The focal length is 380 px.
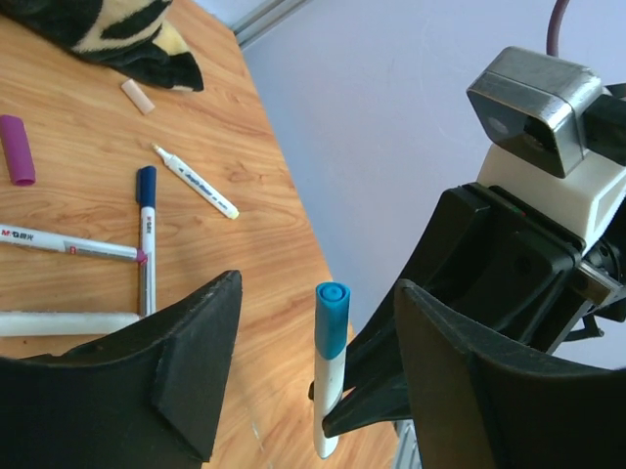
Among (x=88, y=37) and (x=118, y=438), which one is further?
(x=88, y=37)

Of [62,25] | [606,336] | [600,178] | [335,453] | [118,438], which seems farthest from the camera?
[606,336]

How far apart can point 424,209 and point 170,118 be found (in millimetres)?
393

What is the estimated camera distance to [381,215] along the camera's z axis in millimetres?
627

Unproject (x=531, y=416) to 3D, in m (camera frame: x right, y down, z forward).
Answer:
(0.031, 0.026, 0.055)

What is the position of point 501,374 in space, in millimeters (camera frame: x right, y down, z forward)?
(30, 23, 62)

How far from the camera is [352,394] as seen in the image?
0.562ft

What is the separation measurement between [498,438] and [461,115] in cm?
58.5

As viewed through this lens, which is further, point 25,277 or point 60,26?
point 60,26

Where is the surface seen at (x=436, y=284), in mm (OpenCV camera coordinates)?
(55, 22, 179)

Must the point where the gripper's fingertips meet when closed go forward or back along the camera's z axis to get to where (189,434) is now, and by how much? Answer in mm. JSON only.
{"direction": "back", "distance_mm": 54}

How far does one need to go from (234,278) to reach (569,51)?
1.958ft

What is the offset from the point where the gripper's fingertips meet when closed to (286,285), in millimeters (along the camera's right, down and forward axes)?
(-39, 39, 311)

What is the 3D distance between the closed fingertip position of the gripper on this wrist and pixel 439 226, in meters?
0.068

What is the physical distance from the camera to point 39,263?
0.714ft

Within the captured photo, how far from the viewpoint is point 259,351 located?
0.366 meters

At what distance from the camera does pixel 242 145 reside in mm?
504

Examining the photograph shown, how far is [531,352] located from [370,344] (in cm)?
10.5

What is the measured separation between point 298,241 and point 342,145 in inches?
7.93

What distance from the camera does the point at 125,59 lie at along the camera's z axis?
32.7cm

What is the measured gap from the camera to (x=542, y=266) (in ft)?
0.462

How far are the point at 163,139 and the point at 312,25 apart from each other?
1.351ft

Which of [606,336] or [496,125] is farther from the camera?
[606,336]

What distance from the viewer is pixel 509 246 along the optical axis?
0.151 metres

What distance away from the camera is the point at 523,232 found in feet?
0.500

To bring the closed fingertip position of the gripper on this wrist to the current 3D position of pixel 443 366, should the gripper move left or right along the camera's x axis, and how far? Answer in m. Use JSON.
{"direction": "right", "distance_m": 0.031}

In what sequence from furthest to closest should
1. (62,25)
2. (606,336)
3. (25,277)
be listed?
(606,336)
(62,25)
(25,277)
